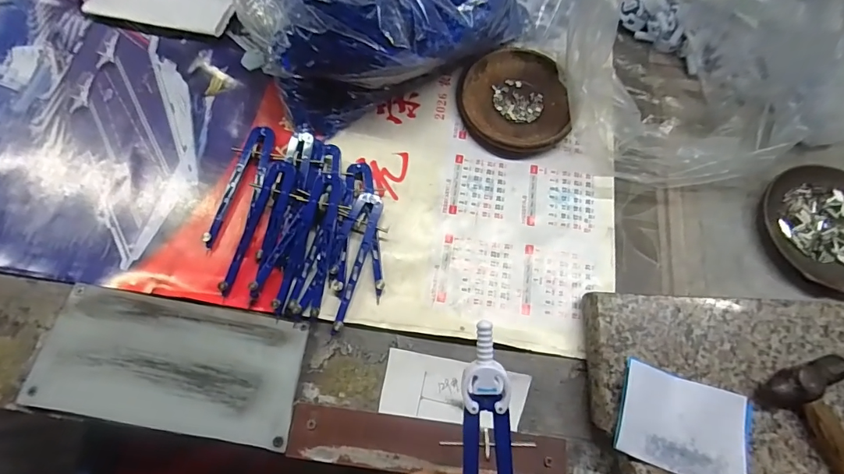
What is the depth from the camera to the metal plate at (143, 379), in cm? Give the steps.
Edge pixels: (43, 342), (296, 388)
Real size across the line of sight ≈ 19.7 cm
Size in pixels = √((296 − 43)² + (388 − 342)²) = 257 px
Focal length ≈ 440 px
Depth = focal length × real size ÷ size in pixels = 440 × 19.7 ÷ 257 = 33.7 cm
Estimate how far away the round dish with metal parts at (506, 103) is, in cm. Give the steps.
Edge pixels: (456, 103), (568, 103)
Real size across the line of sight ≈ 11.0 cm
Size in pixels = 568 − 456 = 112 px
Depth = focal length × real size ÷ size in pixels = 440 × 11.0 ÷ 112 = 43.2 cm
